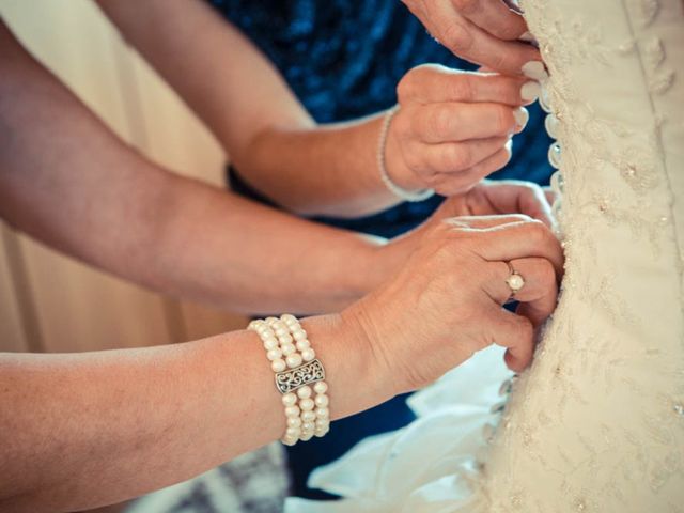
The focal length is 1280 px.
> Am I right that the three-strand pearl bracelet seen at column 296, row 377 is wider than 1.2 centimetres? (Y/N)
Y.
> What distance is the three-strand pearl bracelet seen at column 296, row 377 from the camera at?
70.2 centimetres.
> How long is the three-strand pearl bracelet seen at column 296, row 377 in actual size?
6.8 centimetres.
